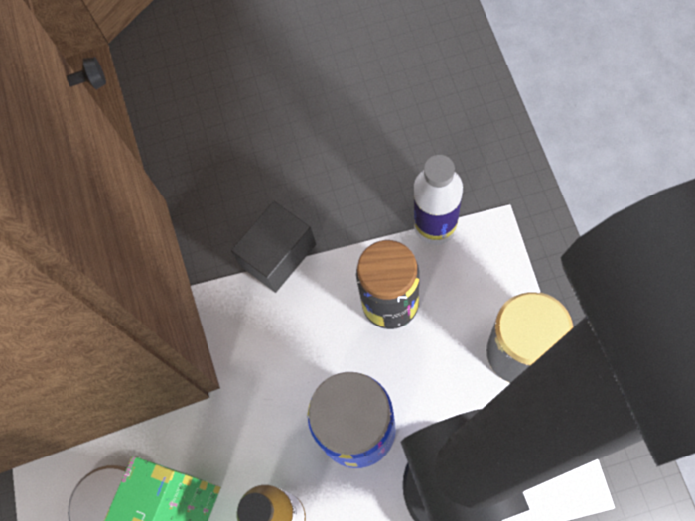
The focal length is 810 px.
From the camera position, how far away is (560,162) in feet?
6.487

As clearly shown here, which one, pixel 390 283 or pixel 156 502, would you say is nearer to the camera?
pixel 156 502

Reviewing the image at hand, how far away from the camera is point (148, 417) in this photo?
2.889 ft

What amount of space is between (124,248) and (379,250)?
255 mm

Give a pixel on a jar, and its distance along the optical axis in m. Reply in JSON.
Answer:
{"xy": [352, 419], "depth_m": 0.757}

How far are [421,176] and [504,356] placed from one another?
0.202m

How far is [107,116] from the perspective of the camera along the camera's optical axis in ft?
3.336

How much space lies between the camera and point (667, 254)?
0.295m

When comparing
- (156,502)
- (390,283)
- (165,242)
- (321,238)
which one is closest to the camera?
(156,502)

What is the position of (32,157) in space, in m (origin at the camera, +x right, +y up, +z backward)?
(-0.196, 0.064, -0.501)

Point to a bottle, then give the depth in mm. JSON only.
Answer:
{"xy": [270, 515], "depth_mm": 697}

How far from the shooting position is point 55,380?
2.208 feet

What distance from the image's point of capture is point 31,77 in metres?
0.565

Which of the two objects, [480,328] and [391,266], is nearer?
[391,266]

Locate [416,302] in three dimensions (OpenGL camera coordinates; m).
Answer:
(0.074, -0.044, -0.861)

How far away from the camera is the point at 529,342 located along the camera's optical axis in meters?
0.776

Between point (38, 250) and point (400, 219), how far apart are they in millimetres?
536

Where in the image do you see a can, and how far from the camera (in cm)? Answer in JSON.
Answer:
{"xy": [525, 332], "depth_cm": 77.9}

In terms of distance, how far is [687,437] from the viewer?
28.8 cm

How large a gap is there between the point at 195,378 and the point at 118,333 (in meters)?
0.210
